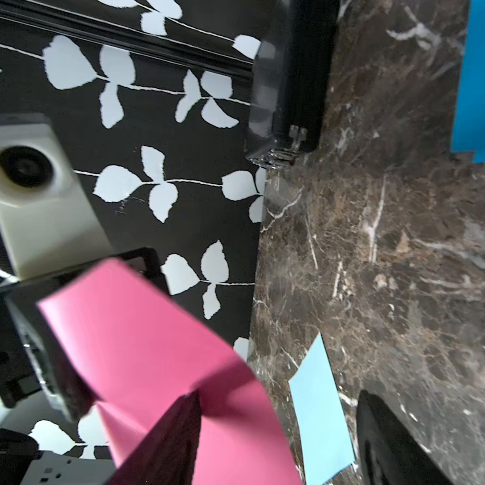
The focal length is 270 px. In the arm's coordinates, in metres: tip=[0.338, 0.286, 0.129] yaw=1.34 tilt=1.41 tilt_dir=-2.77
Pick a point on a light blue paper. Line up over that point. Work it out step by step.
Light blue paper: pixel (322, 420)
Going straight down, the gripper lands at: (276, 404)
Error right in the image ≈ -0.212 m, after correcting for the viewing angle (in raw pixels, the point is right of the landing spot)
Error up in the image ≈ -0.015 m
Image right, in the arm's axes = (cos(yaw), sin(yaw)) = (cos(1.34), sin(1.34)) = (0.229, 0.973)
Image up, in the arm's axes = (-sin(yaw), cos(yaw)) = (-0.973, 0.229)
Move = error right * image right + error up * image up = -0.212 * (0.229, 0.973) + (-0.015) * (-0.973, 0.229) = (-0.034, -0.210) m
Goal = tip + move = (0.338, 0.286) + (-0.034, -0.210) = (0.304, 0.076) m
Distance to move = sqrt((-0.034)^2 + (-0.210)^2) = 0.213 m
Lined up to begin with (within 0.02 m)? 0.213 >= 0.02, so no
